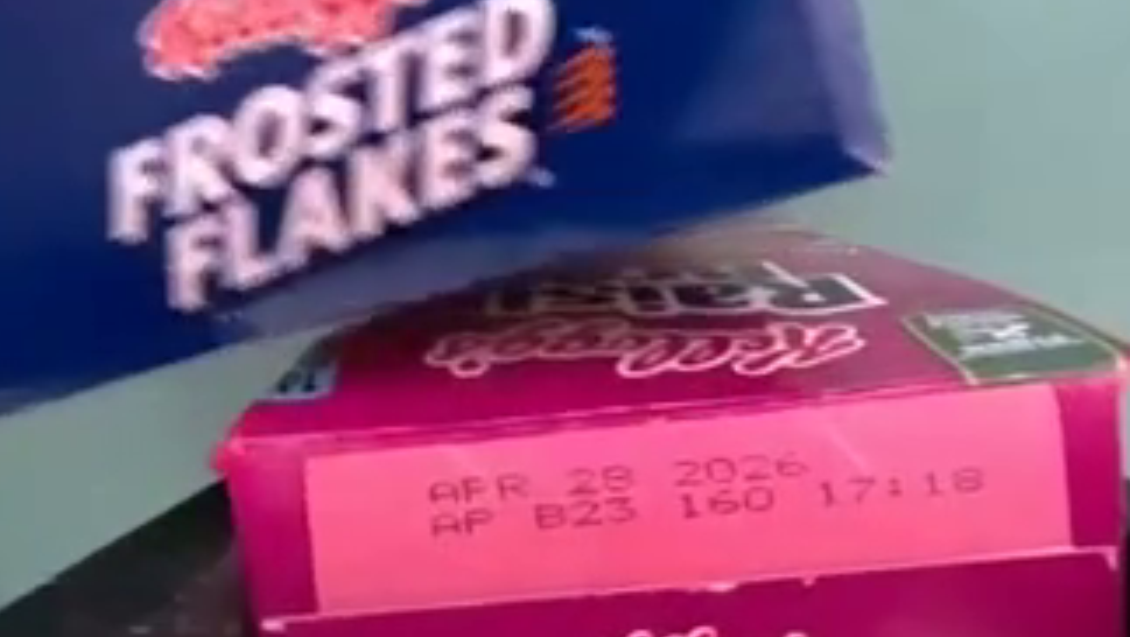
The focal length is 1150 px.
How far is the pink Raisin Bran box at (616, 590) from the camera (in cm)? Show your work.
Real size ≈ 6.2 cm
Edge pixels: (261, 629), (1120, 536)
Size in the image = sqrt((1120 - 261)^2 + (629 - 536)^2) = 864 px
Distance = focal length * real size / size in the image = 1150 * 6.2 / 864 = 8.3 cm
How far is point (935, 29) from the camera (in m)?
0.211
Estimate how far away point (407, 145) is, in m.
0.083
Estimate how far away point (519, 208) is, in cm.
8.4
